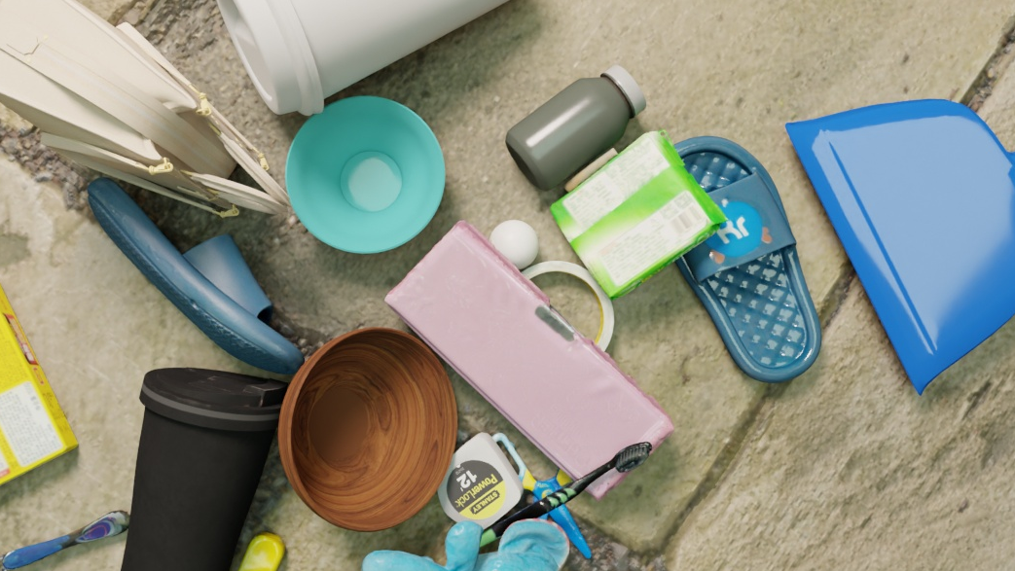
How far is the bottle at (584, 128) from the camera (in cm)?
71.4
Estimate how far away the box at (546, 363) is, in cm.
69.4
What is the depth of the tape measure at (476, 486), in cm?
70.7
